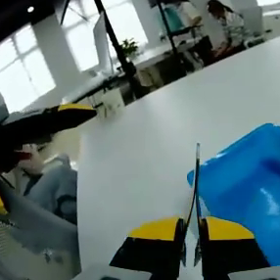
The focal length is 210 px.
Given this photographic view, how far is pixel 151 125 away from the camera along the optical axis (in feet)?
1.651

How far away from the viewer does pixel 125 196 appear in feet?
1.041

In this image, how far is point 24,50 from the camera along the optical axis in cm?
371.6

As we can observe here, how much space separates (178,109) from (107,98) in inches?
10.05

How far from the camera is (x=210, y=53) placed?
2.267 meters

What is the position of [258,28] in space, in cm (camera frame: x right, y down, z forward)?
(122.7, -119.5, 170.5)

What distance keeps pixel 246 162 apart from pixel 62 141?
3731 mm

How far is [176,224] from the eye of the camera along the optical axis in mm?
93

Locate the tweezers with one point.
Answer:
(196, 180)

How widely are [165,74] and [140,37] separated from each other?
6.051ft

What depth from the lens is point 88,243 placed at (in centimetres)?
26.1

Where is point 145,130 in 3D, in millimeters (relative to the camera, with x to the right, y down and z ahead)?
(13, -22, 493)

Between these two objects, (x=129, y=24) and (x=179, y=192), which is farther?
(x=129, y=24)

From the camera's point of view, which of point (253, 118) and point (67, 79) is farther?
point (67, 79)

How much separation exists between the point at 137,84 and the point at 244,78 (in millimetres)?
546

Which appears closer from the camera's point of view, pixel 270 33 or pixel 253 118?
pixel 253 118

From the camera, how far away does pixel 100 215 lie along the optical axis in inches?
11.89

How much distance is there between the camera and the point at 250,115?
33.9 cm
